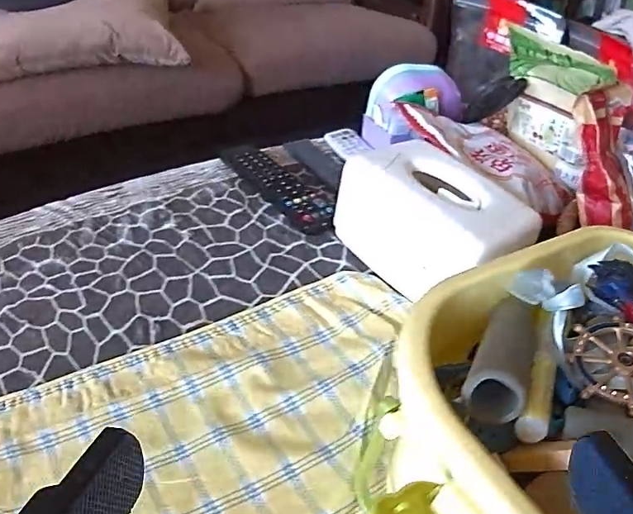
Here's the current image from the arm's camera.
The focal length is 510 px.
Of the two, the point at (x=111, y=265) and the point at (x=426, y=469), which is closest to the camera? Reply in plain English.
the point at (x=426, y=469)
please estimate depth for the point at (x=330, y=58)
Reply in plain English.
About 1185 mm from the camera.
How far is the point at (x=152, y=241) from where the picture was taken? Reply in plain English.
It's about 490 mm away.
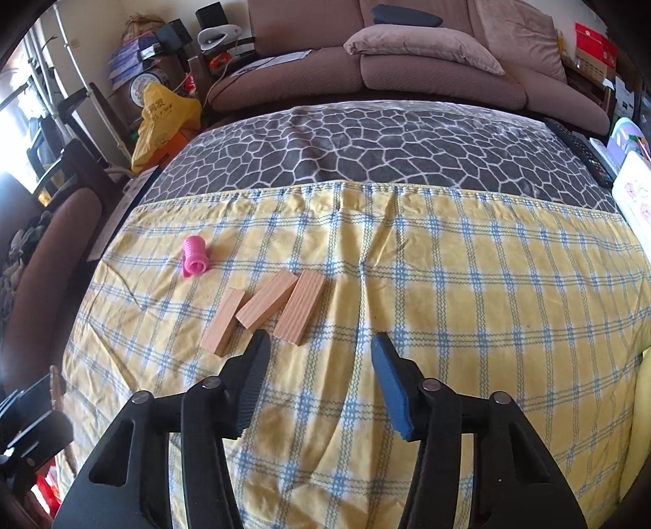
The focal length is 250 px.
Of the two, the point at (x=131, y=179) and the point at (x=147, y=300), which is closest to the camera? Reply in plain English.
the point at (x=147, y=300)
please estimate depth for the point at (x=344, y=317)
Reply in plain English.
About 157 mm from the camera.
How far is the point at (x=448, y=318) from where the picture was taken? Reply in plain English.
It's about 146 mm away.
